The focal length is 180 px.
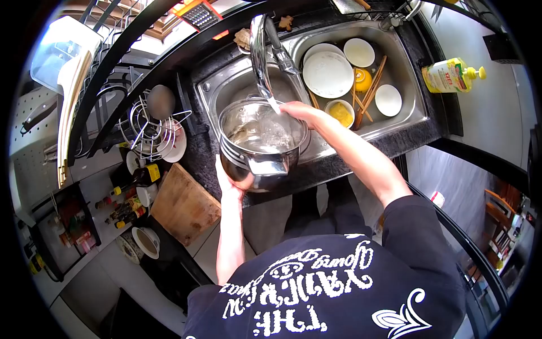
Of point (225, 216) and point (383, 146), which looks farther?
point (383, 146)

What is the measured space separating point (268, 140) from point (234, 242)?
32.8 cm

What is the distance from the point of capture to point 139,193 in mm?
637

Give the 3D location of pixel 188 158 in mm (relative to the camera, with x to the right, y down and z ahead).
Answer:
(-358, -41, 637)

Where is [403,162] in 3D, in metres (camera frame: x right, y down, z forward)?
(1.138, -0.059, 1.268)

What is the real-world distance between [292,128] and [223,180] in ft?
0.83

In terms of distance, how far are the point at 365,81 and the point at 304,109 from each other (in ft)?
1.29

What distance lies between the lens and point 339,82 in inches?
23.70

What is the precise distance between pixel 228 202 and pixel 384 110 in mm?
657

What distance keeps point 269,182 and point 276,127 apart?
6.81 inches

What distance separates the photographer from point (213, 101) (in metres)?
0.58

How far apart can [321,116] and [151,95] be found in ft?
1.96

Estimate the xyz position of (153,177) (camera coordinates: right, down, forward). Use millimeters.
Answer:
(-539, 36, 618)

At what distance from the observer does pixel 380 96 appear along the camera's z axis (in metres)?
0.56

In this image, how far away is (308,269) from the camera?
227 millimetres

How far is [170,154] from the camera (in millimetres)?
620

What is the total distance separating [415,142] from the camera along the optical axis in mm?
483

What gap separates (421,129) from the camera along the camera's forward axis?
1.524 ft

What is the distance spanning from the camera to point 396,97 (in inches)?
21.57
